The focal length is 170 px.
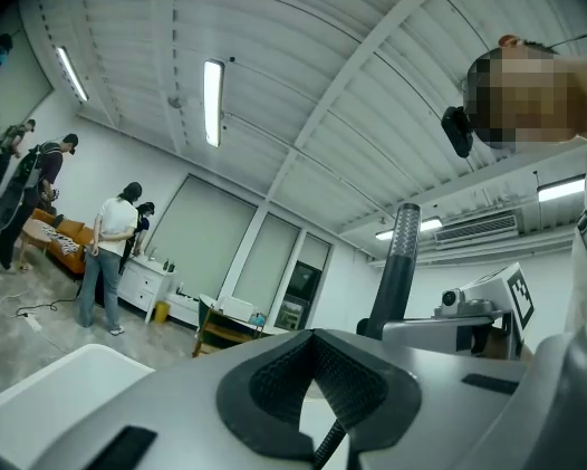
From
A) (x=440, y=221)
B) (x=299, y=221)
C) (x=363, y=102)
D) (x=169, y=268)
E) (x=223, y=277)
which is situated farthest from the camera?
(x=299, y=221)

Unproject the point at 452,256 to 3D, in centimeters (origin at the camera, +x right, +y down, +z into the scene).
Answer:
(255.2, 29.1, 202.7)

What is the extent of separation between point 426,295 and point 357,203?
2216mm

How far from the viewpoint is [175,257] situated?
2.602 meters

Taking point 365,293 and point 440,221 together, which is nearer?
point 440,221

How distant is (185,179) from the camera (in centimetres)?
290.3

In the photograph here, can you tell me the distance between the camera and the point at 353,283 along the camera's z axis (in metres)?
3.581

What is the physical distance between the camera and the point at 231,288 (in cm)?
274.8

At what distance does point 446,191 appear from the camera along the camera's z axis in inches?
57.55

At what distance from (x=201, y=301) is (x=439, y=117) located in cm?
327.4

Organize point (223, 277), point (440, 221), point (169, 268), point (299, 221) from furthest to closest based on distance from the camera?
point (299, 221) > point (223, 277) > point (169, 268) > point (440, 221)

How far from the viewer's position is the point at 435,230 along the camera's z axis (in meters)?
2.151

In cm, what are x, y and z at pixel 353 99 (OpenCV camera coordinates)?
(51.3, -124.8, 126.9)

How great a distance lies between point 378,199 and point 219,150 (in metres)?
2.664

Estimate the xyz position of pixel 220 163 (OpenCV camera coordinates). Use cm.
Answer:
(-134.2, -131.8, 289.9)

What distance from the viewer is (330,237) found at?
3704 millimetres

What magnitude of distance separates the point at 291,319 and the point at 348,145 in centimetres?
312.3

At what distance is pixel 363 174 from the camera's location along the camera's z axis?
203.7 centimetres

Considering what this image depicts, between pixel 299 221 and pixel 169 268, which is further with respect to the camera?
pixel 299 221

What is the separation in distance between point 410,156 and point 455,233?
1453 millimetres

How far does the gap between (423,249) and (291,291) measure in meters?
2.740

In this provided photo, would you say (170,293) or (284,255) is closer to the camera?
(170,293)

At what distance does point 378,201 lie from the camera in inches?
92.79
